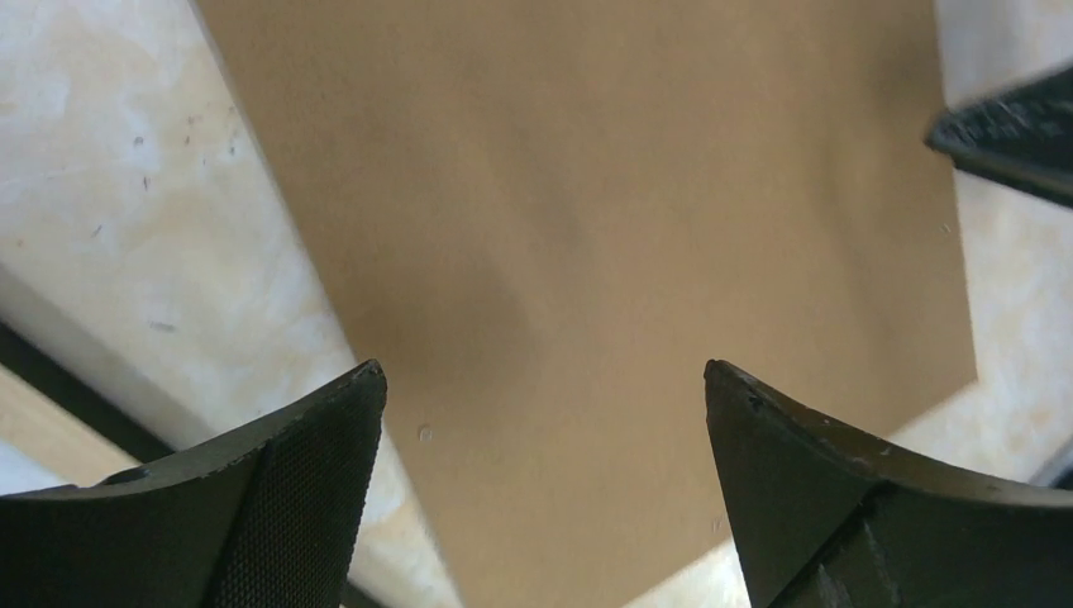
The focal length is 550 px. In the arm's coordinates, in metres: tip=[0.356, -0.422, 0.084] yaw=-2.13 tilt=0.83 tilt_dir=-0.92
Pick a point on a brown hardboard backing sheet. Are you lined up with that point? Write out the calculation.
Brown hardboard backing sheet: at (620, 189)
Where the gripper would land if it went straight down: (486, 339)
Gap right in the picture: about 0.054 m
Gap up in the picture: about 0.057 m
Picture right, in the arm's axes = (cos(yaw), sin(yaw)) = (cos(-2.13), sin(-2.13)) = (-0.531, -0.848)
Picture up, in the arm's axes = (-sin(yaw), cos(yaw)) = (0.848, -0.531)
Move = gap right * picture right + gap up * picture up = 0.054 * (-0.531, -0.848) + 0.057 * (0.848, -0.531) = (0.020, -0.076) m
Goal = tip + move = (0.356, -0.422) + (0.020, -0.076) = (0.376, -0.498) m
Distance to move = sqrt(0.020^2 + (-0.076)^2) = 0.079 m
Lined up (within 0.02 m)? 0.079 >= 0.02, so no
